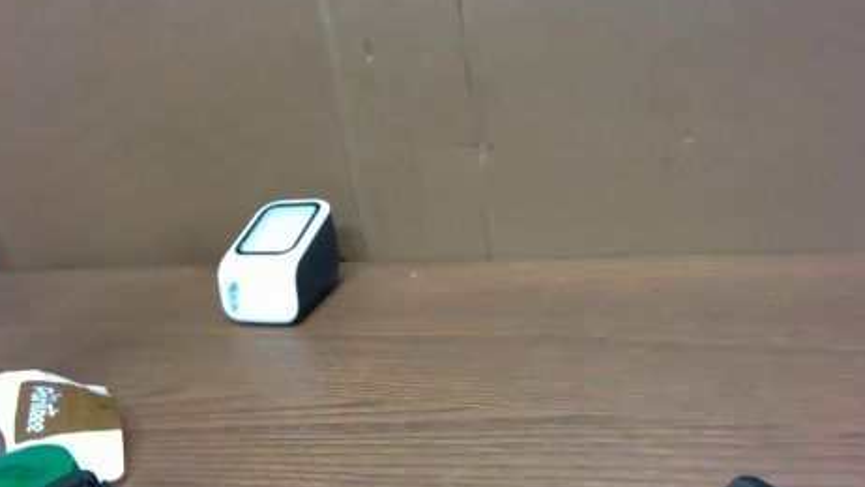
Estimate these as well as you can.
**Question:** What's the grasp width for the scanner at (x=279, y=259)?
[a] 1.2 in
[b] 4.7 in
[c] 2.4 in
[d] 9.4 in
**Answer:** b

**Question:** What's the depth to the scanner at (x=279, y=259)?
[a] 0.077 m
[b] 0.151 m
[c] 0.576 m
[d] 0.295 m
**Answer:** c

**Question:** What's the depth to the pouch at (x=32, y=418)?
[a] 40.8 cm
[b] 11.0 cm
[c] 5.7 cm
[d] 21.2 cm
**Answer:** a

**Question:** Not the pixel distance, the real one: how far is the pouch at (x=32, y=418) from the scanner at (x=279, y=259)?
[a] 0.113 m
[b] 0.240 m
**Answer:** b

